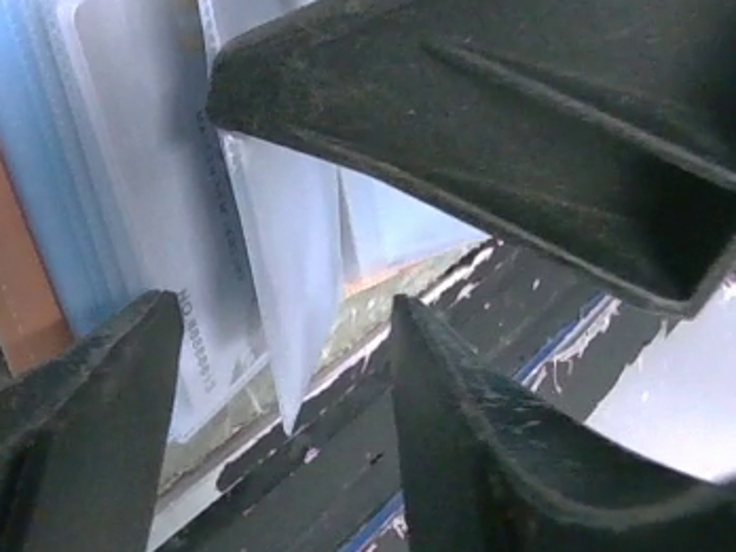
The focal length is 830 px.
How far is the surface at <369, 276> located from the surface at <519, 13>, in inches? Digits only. 4.3
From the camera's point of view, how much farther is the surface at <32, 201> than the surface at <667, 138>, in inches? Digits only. 1.0
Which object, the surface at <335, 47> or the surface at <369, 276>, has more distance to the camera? surface at <369, 276>
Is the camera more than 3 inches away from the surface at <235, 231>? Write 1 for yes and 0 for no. 1
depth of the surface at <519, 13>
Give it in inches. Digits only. 4.4
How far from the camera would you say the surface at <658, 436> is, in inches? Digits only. 17.9
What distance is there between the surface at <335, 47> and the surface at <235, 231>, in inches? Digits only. 2.4
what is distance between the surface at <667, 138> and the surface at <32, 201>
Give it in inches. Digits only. 4.1
